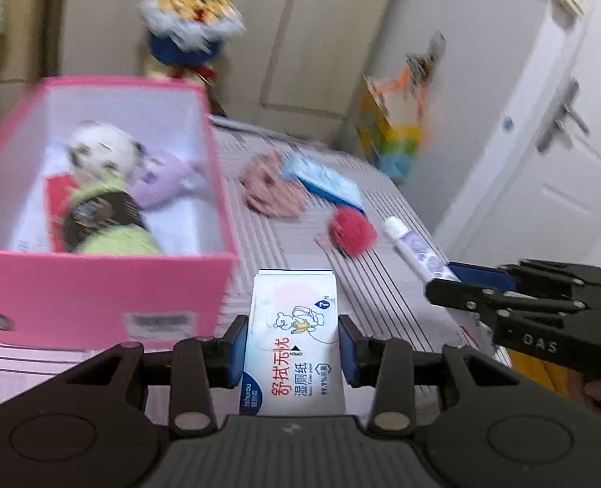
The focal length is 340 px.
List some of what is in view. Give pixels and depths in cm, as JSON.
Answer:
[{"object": "white door", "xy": [573, 135], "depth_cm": 69.2}, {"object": "pink box", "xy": [85, 290], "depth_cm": 17.4}, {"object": "purple plush", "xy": [158, 181], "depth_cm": 32.9}, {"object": "panda plush", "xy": [103, 149], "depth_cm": 27.3}]

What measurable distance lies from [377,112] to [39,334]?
89.8cm

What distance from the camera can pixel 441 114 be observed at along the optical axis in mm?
825

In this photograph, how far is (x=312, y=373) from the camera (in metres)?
0.130

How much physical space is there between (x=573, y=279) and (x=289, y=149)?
503mm

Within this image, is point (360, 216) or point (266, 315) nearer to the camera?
point (266, 315)

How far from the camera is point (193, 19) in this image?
632mm

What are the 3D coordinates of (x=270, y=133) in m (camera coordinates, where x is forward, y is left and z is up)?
(0.628, 0.056, 0.213)

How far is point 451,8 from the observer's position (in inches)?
29.37

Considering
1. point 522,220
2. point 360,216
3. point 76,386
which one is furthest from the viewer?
point 522,220

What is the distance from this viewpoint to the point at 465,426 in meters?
0.054

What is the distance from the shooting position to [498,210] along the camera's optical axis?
2.738ft

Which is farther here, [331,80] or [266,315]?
[331,80]

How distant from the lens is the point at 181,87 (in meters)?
0.365

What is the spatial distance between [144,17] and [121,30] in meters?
0.260

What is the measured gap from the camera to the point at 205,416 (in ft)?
0.195

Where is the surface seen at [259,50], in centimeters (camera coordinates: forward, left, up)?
(98.6, 13.1, 63.6)

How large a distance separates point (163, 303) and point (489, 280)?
9.08 inches
